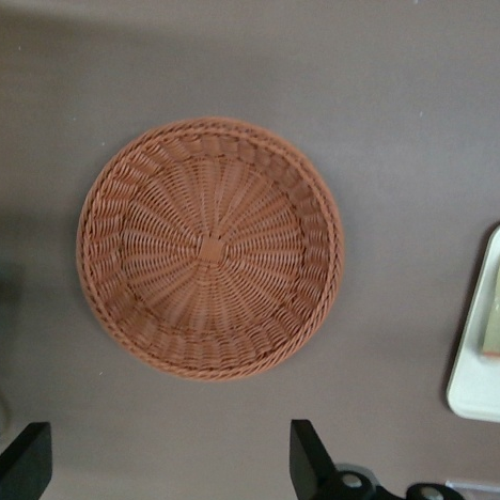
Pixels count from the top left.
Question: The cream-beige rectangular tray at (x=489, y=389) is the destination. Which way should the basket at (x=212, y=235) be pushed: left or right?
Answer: right

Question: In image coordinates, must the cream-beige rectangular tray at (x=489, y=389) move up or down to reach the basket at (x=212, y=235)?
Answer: up

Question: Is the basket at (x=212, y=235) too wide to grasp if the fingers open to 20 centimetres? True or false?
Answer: true

